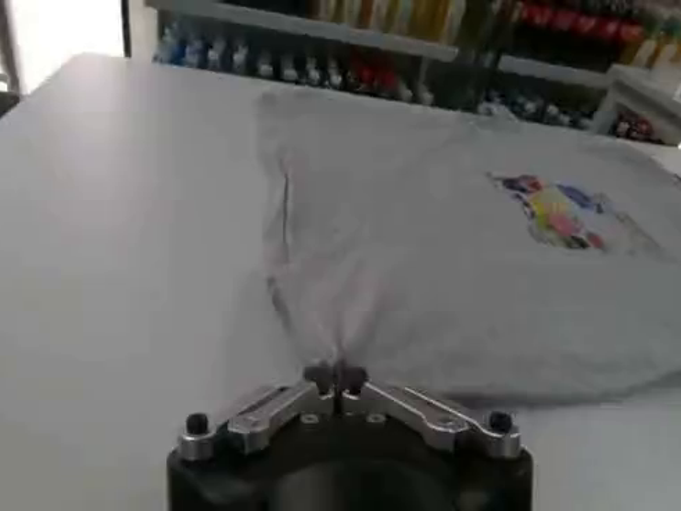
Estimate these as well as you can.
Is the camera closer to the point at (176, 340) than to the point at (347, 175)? yep
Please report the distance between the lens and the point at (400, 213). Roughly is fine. 0.42 m
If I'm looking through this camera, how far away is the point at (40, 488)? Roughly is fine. 0.19 m
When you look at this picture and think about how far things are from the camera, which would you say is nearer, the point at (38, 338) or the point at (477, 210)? the point at (38, 338)
